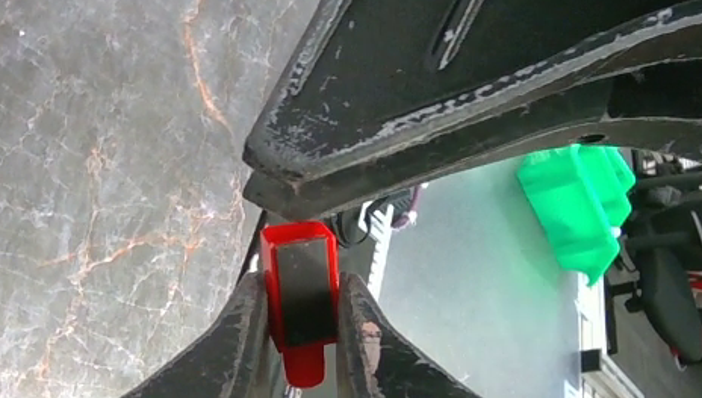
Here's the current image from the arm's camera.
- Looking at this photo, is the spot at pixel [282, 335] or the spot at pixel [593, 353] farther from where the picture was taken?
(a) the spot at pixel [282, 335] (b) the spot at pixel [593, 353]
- b
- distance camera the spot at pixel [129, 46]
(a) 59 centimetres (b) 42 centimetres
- b
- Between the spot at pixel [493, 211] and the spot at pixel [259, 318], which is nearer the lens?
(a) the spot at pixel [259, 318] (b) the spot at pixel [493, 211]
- a
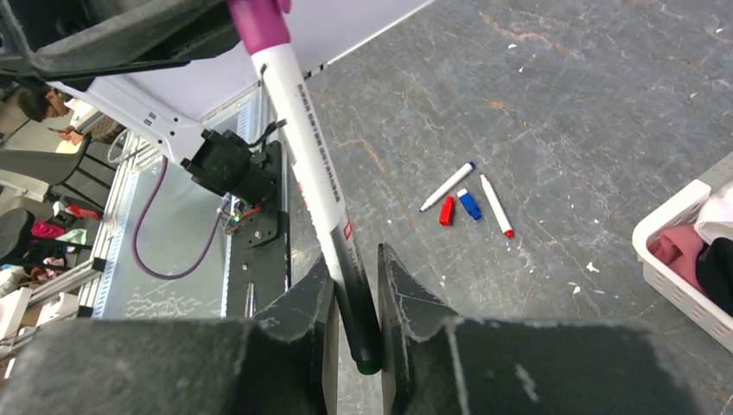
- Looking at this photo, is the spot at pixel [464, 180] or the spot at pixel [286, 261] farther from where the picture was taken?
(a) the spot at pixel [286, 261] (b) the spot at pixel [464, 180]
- a
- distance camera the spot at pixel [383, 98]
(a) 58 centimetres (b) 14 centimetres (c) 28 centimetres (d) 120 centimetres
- a
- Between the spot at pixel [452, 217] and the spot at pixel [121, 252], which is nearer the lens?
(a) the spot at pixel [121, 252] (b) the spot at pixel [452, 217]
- b
